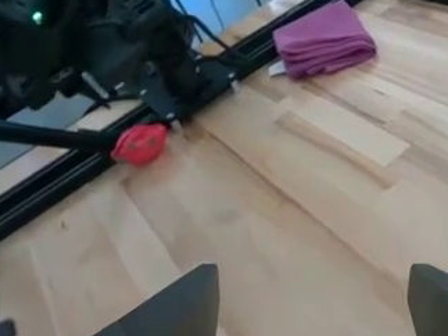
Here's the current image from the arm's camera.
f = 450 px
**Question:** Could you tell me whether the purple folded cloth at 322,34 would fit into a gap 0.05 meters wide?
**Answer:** nope

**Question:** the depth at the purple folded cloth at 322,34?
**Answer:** Estimated at 64.2 centimeters.

